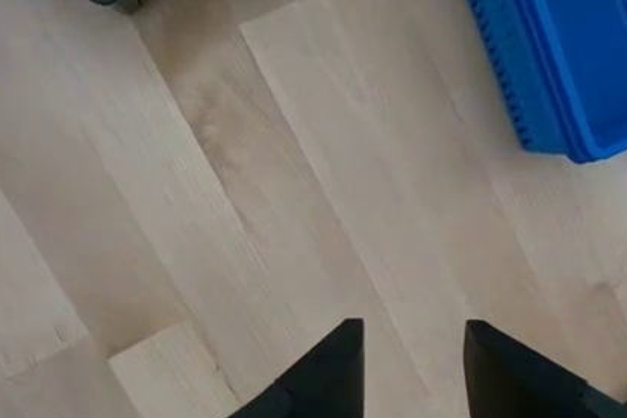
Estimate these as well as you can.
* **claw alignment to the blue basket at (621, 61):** 14.6 centimetres right; 6.6 centimetres up
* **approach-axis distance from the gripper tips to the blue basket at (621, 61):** 22.6 centimetres
